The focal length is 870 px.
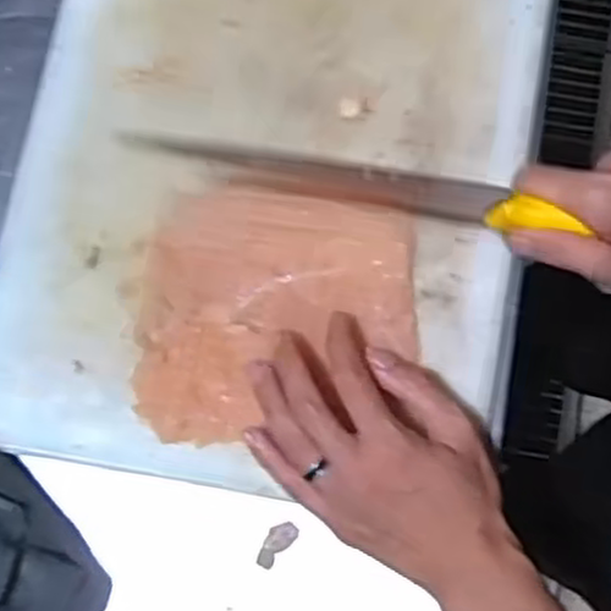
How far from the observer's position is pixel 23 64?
1.838 ft

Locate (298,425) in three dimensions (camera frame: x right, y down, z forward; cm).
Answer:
(-0.3, 6.3, 45.2)

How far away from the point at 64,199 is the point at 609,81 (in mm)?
1170

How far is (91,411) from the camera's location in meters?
0.50

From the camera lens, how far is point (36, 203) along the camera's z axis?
1.737 ft

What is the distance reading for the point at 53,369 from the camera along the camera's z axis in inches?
20.00

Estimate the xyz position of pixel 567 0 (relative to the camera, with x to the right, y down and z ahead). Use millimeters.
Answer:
(449, -521, 1473)

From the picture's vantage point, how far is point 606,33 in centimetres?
147.0

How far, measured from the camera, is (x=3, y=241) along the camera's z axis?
20.91 inches

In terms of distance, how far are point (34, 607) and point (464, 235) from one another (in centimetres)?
31.8

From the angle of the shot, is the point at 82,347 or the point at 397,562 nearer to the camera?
the point at 397,562

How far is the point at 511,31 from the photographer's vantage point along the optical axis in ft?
1.78

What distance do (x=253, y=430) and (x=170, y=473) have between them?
0.07 m

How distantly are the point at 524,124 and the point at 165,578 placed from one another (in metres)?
0.34

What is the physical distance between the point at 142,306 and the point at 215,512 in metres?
0.12

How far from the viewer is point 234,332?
1.632ft

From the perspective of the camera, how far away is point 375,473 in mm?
441

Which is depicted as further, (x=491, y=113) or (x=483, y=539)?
(x=491, y=113)

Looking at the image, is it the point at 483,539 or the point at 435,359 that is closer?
the point at 483,539

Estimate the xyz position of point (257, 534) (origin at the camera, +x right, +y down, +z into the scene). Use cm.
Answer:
(-2.7, 13.0, 49.4)

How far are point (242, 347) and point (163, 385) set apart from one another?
0.164 feet
